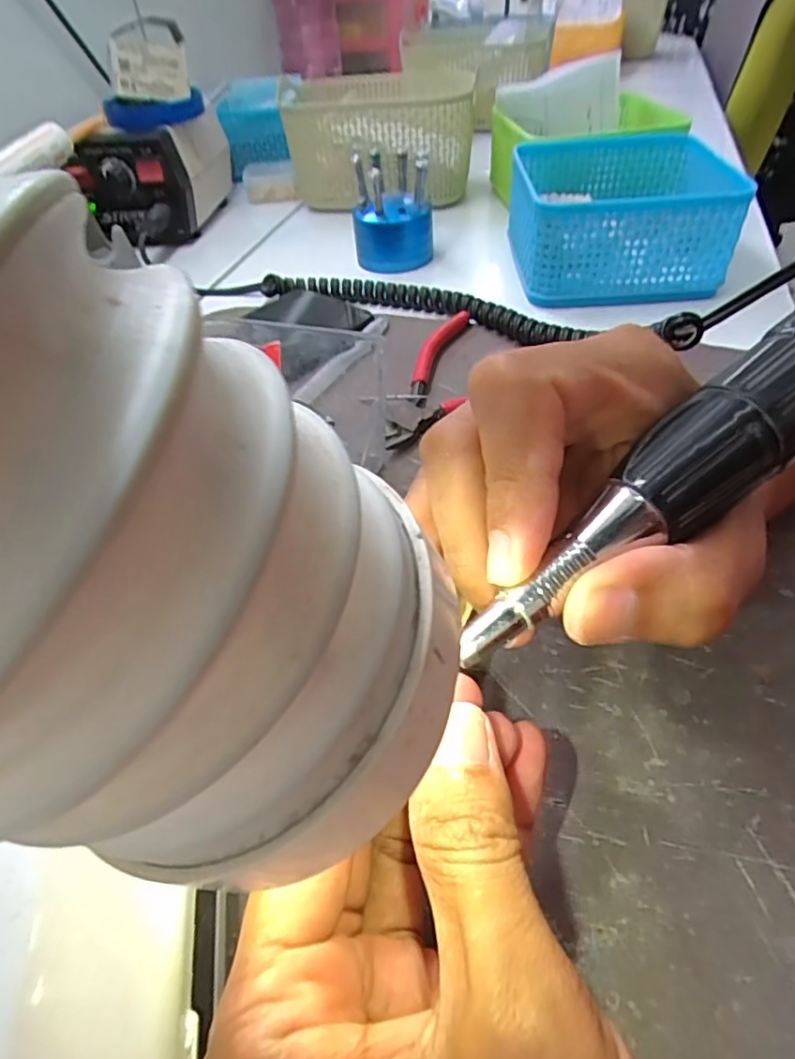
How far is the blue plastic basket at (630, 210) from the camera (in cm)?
40.9
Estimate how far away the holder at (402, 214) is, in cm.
43.8
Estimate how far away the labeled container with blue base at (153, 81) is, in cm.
46.8
